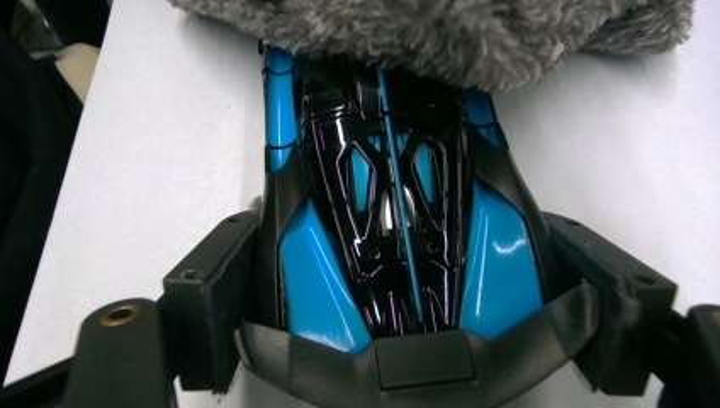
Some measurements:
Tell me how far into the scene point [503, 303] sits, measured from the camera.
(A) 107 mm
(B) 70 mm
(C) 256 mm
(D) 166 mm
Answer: B
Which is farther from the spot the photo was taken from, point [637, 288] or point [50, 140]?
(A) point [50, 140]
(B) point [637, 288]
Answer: A
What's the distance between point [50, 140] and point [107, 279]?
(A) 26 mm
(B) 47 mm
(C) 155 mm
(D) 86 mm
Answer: C
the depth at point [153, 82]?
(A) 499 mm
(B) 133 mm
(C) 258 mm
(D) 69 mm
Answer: B
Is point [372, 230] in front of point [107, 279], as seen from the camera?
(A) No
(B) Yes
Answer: B
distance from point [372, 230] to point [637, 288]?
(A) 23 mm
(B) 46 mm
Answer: B
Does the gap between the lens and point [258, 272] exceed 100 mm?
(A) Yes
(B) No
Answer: B
